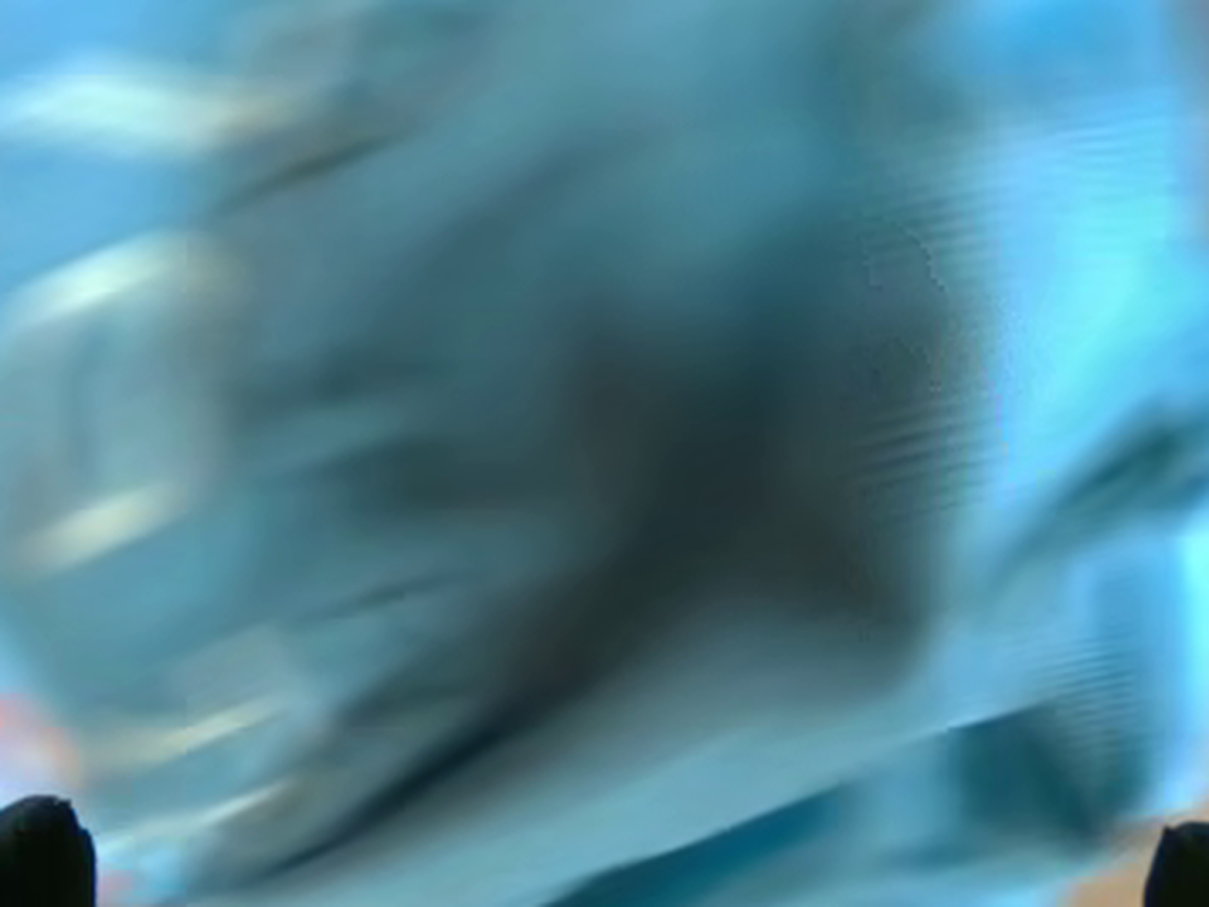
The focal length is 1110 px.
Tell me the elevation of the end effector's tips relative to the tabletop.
Roughly 100 mm

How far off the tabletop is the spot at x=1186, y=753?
Roughly 0 mm

